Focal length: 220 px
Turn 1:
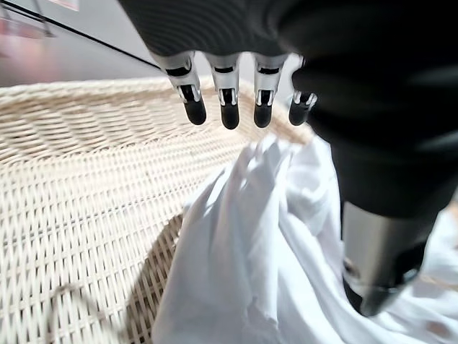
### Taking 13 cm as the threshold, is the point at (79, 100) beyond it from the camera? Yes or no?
Yes

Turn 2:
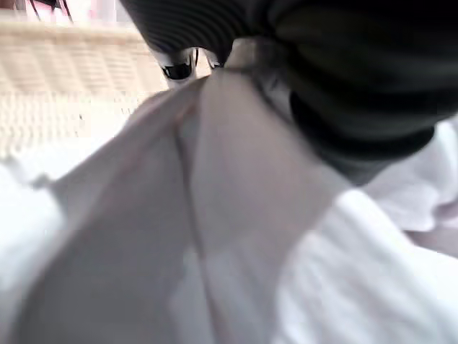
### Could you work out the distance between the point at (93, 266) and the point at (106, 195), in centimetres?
3.5 cm

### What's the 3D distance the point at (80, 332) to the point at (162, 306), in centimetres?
3.9 cm

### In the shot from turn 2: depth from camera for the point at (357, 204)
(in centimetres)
8.0 cm

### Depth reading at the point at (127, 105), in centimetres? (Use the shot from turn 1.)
28.3 cm

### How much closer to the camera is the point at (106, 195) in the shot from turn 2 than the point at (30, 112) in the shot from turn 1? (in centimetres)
11.8 cm

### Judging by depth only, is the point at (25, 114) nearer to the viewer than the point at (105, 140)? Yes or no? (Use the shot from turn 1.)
Yes

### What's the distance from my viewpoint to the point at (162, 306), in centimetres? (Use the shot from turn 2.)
10.3 cm

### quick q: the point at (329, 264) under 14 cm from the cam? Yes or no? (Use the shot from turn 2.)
Yes

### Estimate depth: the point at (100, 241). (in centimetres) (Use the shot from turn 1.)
20.8 cm

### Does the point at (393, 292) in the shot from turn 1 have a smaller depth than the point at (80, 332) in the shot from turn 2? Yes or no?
Yes

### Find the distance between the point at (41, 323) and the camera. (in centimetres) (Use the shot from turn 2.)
10.2 cm

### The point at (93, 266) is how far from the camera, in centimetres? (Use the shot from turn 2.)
10.9 cm

